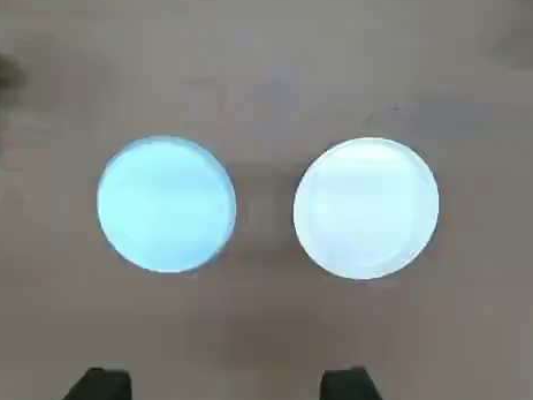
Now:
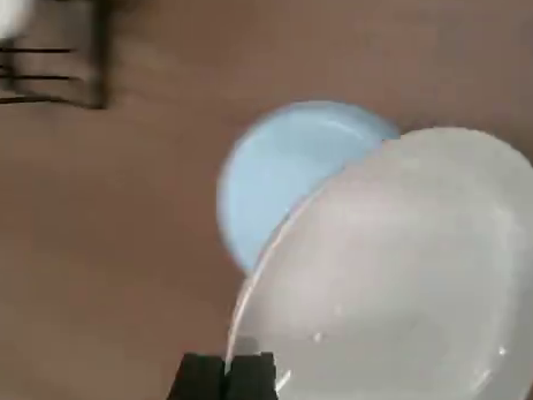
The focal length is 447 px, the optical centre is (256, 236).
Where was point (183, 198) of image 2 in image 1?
[67, 215]
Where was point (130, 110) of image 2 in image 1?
[12, 157]
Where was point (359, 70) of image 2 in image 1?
[175, 113]
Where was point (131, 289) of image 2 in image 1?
[31, 298]
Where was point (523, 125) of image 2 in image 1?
[269, 134]
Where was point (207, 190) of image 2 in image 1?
[85, 206]
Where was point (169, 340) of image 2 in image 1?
[71, 330]
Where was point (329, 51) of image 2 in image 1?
[155, 104]
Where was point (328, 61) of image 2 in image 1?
[155, 110]
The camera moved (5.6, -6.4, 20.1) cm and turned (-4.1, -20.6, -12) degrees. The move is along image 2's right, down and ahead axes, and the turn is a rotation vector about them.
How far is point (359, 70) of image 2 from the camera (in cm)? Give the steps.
Match in image 1: (175, 113)
Lens distortion: small
With the camera's turn undone = (175, 113) rotated by (4.1, 20.6, 12) degrees = (368, 79)
Shift in x = 368 − 359 = 9 px, too small to triangulate
Estimated depth ≈ 33.1 cm
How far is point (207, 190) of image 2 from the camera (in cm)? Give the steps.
Match in image 1: (85, 206)
Lens distortion: small
With the camera's turn undone = (85, 206) rotated by (4.1, 20.6, 12) degrees = (264, 160)
Shift in x = 264 − 207 = 57 px
Pixels from centre = 264 − 256 = 8 px
Depth = (focal length × move right − pixels from centre × move ahead) / shift = (447 × 5.6 − 8 × 20.1) / 57 = (2503.2 − 160.8) / 57 = 2342.4 / 57 = 41.1 cm
